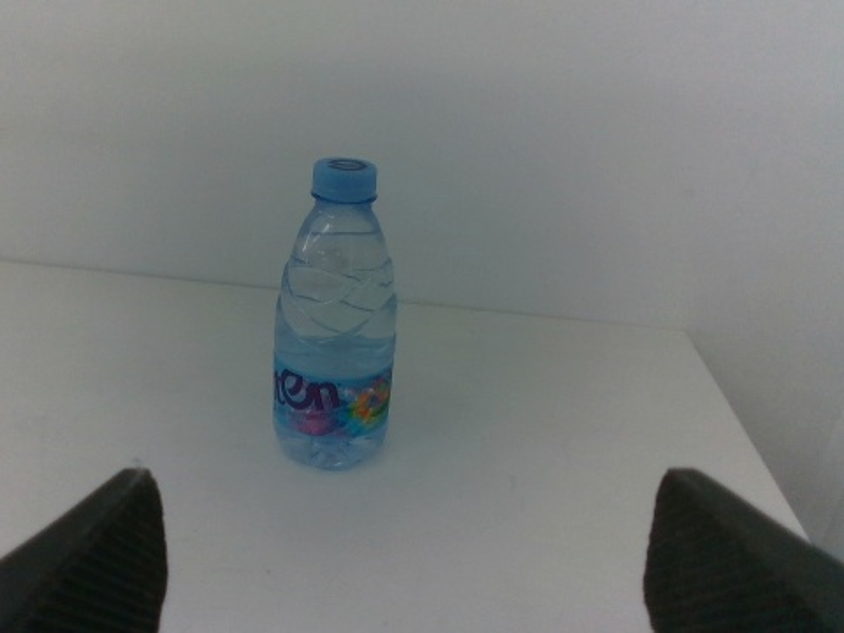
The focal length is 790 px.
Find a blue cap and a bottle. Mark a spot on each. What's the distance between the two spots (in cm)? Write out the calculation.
Blue cap: pixel (343, 176), depth ≈ 37.9 cm
Bottle: pixel (336, 306), depth ≈ 39.8 cm
Gap across the image ≈ 6.2 cm
Depth gap = 39.8 - 37.9 = 1.9 cm
Distance = √(gap across the image² + depth gap²) = √(6.2² + 1.9²) = 6.5 cm
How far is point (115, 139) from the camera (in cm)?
63.4
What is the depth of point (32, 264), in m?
0.67
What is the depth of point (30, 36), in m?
0.60
